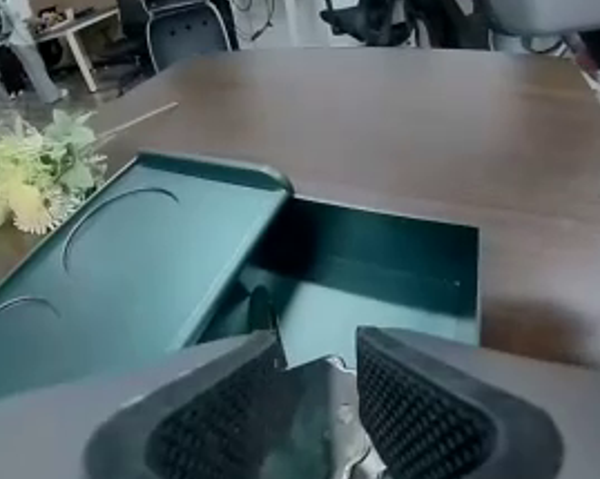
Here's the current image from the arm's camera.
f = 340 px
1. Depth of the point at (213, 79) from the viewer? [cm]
56.6 cm
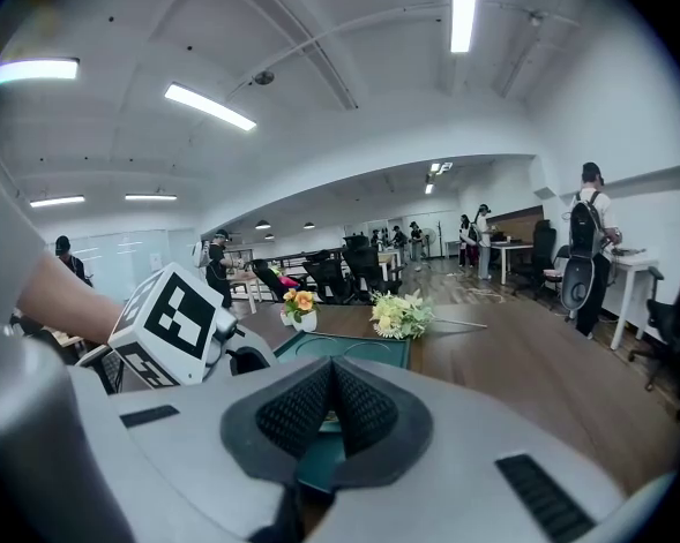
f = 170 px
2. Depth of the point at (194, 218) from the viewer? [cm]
434.1 cm
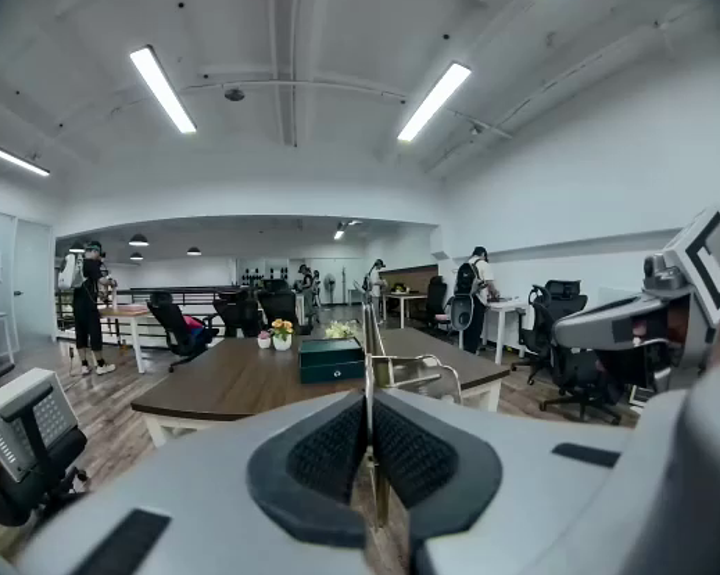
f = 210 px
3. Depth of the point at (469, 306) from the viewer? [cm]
243.9 cm
